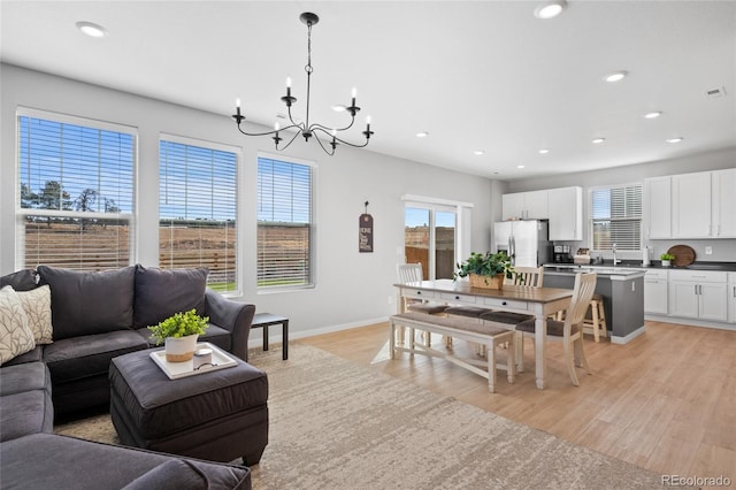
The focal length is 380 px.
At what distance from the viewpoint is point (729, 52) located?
2762 millimetres

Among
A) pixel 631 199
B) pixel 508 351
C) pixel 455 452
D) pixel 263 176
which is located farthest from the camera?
pixel 631 199

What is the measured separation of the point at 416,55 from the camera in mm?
2863

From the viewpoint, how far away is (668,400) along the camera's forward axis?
117 inches

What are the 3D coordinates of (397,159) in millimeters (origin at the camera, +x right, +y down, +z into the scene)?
(478, -1396, 6125)

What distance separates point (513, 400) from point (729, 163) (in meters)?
5.73

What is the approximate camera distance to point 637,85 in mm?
3354

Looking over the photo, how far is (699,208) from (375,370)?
5.74 meters

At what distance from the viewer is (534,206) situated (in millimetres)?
7648

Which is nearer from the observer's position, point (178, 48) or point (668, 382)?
point (178, 48)

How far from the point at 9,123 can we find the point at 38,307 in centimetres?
159

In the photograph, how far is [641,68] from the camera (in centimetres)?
303

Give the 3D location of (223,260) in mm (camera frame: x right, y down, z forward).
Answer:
(-1655, 178, 4312)

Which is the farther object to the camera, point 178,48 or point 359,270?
point 359,270

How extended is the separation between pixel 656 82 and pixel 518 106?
3.73 feet

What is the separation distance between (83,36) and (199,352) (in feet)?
7.73

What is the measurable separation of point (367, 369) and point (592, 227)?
19.1 feet

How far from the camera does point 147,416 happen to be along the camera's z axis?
1740 mm

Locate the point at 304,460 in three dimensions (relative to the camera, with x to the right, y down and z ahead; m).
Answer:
(-0.36, 1.22, 2.12)

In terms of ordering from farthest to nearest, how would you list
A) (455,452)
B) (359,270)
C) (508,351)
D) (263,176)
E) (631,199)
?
(631,199) > (359,270) > (263,176) > (508,351) > (455,452)

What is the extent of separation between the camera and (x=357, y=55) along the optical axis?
2842 millimetres

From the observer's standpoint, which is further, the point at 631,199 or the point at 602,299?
the point at 631,199

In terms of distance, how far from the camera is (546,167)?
684cm
